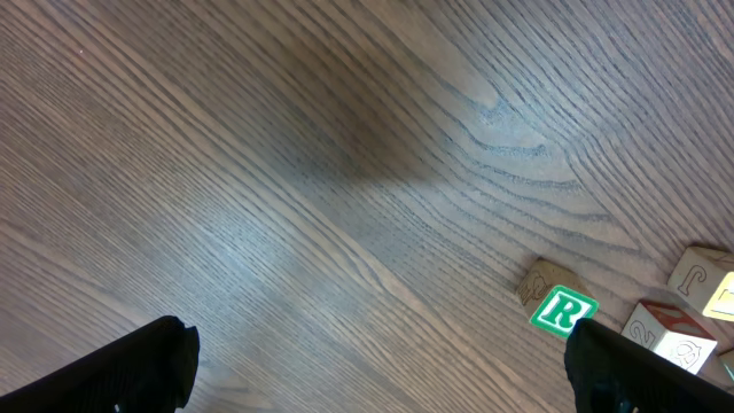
How far is the tan cube at [702, 277] laterally from where the fingertips are? Answer in inches.

right 7.6in

From the fingertips, how far forward (along the gripper axis) is the tan cube at [702, 277]? Answer in inches.

4.0in

